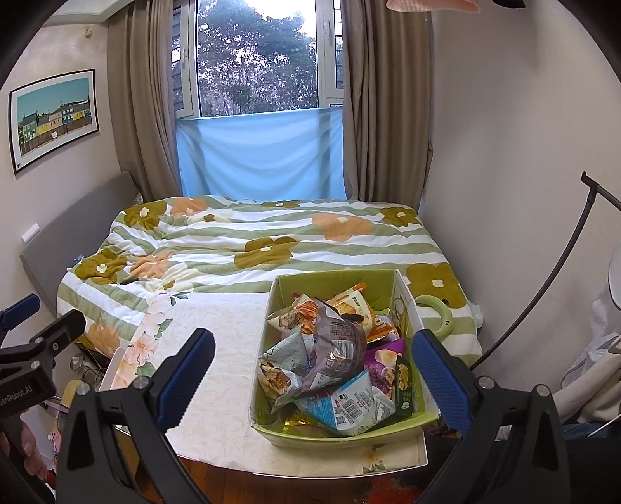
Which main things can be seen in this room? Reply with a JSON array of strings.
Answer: ["bed", "flowered striped quilt", "green bin", "snack packets", "table", "window", "curtains", "framed picture"]
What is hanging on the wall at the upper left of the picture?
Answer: It is a framed picture of a row of colourful houses.
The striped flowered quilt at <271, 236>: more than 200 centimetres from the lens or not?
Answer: no
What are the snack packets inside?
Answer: a green bin
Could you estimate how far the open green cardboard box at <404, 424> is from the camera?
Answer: approx. 24.2 centimetres
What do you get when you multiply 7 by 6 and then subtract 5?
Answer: You get 37.
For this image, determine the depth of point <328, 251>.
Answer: approx. 105.1 centimetres
